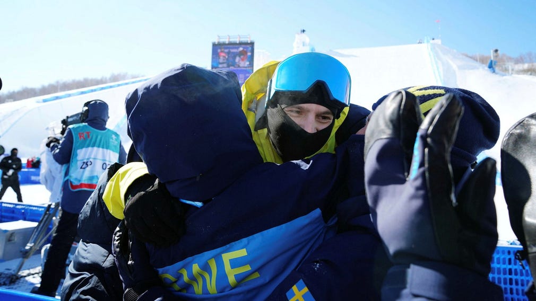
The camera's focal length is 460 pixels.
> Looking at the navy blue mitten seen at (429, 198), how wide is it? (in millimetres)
184
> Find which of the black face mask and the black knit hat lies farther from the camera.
black face mask
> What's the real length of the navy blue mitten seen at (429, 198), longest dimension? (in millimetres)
311
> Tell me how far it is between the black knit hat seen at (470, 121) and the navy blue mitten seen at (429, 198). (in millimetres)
262
